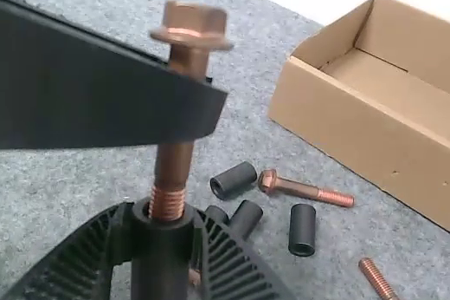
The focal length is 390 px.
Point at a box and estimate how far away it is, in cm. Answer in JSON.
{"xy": [360, 101], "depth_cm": 28.8}
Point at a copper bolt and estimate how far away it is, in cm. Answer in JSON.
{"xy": [270, 181], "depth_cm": 29.6}
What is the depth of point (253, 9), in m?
0.49
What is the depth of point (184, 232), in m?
0.12
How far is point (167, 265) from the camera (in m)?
0.12
